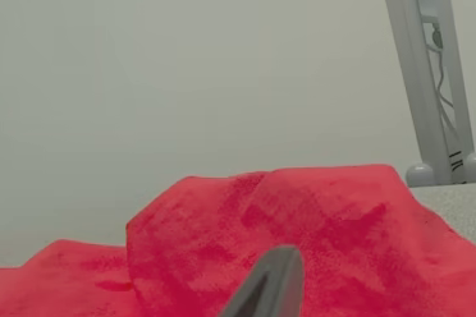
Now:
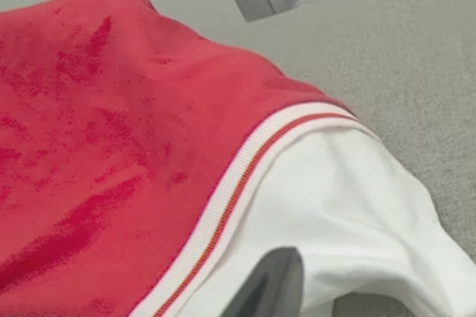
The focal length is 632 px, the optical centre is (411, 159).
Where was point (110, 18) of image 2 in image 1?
[385, 205]
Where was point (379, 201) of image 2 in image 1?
out of view
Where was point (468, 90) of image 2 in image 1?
out of view
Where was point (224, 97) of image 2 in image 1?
out of view
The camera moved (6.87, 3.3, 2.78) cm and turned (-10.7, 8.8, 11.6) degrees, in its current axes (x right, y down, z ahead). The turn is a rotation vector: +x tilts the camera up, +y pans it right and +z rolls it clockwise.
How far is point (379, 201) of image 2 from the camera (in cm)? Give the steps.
Same point in image 1: out of view, so can't triangulate
Depth ≈ 21.0 cm
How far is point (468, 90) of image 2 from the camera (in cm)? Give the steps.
Same point in image 1: out of view, so can't triangulate
Depth ≈ 29.3 cm
